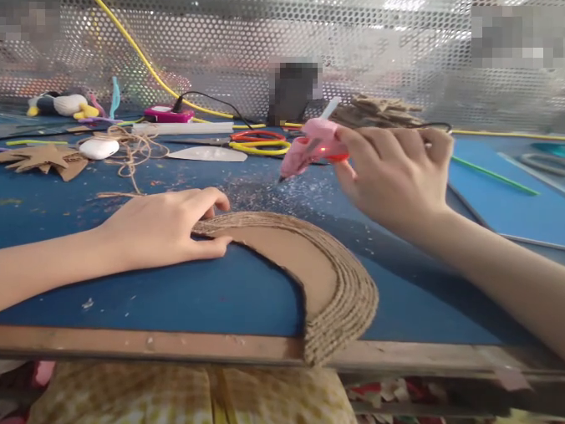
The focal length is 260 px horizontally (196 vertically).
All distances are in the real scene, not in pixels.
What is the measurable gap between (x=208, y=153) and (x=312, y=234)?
0.777 feet

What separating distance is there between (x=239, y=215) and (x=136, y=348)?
0.603 feet

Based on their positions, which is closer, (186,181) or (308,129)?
(308,129)

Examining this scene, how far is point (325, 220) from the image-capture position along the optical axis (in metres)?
0.351

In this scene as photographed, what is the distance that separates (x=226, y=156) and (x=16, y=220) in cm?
31.4

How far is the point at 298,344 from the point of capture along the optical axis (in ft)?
0.745

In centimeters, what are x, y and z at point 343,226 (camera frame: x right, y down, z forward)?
(6.5, 2.1, 34.9)

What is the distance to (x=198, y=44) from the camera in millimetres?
448

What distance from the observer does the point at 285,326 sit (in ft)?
0.756

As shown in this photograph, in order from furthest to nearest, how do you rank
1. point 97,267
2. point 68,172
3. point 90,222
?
1. point 68,172
2. point 90,222
3. point 97,267

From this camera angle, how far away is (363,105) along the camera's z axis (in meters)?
0.516

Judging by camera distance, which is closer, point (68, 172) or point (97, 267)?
point (97, 267)

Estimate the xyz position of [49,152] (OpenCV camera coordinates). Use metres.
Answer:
(-0.324, -0.108, 0.286)

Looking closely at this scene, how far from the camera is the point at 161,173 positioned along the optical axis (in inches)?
13.68

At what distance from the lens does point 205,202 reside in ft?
0.756

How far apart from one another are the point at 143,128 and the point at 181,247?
0.346m

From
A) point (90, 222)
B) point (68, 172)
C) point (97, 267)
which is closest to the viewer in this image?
point (97, 267)

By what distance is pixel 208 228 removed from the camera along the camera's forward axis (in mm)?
274

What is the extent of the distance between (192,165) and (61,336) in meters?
0.306

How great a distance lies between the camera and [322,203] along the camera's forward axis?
38.2 cm

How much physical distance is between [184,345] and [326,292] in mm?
127

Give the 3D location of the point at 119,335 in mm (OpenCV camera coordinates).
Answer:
(-117, 122, 182)

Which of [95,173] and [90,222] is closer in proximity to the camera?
[90,222]
